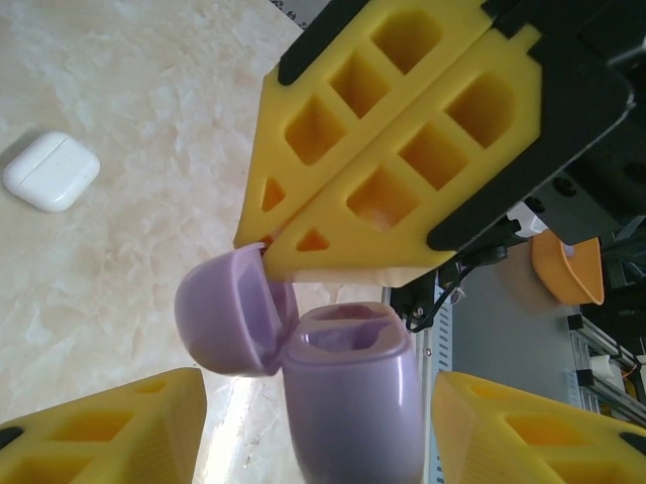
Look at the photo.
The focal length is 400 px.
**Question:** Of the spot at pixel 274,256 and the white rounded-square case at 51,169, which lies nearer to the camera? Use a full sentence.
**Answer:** The spot at pixel 274,256 and the white rounded-square case at 51,169 differ in depth, and the closer of them is the spot at pixel 274,256.

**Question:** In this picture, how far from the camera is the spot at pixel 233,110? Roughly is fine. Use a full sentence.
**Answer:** Relative to the camera, the spot at pixel 233,110 sits at a depth of 0.43 m.

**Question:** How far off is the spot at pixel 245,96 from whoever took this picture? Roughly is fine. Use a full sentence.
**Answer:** Looking through the camera, the spot at pixel 245,96 is about 0.45 m away.

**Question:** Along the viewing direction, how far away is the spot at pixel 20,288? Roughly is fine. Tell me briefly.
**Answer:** The spot at pixel 20,288 sits 0.26 m from the camera.

